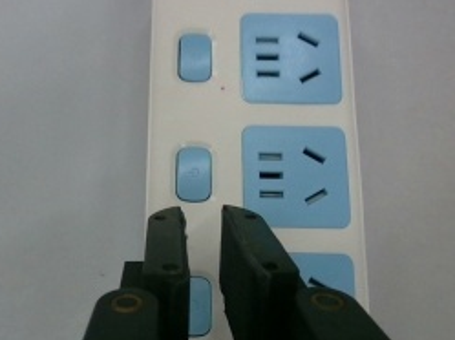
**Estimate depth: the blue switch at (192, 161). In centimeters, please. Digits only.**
13.4

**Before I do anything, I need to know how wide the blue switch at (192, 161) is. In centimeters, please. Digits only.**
1.2

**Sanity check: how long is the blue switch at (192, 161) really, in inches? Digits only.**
0.7

